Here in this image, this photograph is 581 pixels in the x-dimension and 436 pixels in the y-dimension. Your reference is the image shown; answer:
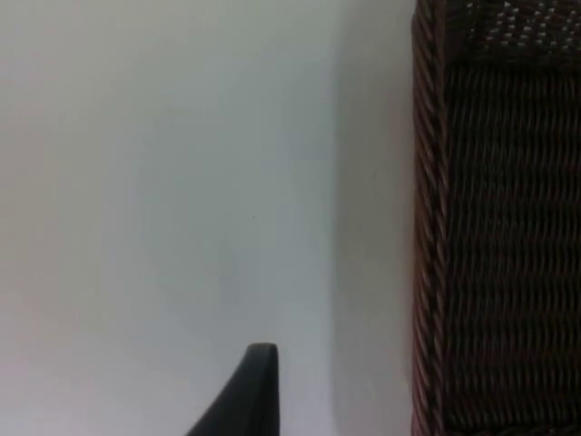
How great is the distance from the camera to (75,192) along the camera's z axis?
307 mm

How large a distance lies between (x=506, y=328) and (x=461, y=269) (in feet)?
0.142

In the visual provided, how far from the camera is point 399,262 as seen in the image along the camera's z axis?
1.109 feet

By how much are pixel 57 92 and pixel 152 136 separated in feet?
0.183

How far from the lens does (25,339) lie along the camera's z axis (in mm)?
291

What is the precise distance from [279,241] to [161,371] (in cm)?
9.7

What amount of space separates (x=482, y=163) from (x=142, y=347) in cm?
22.9

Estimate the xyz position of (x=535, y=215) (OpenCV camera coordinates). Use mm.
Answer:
(150, -8, 348)

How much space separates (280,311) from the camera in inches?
12.59

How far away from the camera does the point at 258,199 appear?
1.070 ft

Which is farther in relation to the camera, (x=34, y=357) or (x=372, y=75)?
(x=372, y=75)

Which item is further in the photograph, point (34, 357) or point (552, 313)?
point (552, 313)

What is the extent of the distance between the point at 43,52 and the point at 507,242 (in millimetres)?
292

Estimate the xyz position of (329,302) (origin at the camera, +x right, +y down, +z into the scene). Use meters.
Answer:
(0.021, 0.043, 0.326)

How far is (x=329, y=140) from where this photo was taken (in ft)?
1.116

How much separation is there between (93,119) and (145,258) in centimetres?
8.4

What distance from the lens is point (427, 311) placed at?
10.77 inches

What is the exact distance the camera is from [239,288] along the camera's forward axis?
0.317 metres

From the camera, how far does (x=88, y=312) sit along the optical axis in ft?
0.982

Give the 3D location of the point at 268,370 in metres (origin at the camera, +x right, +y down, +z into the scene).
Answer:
(-0.006, 0.034, 0.132)
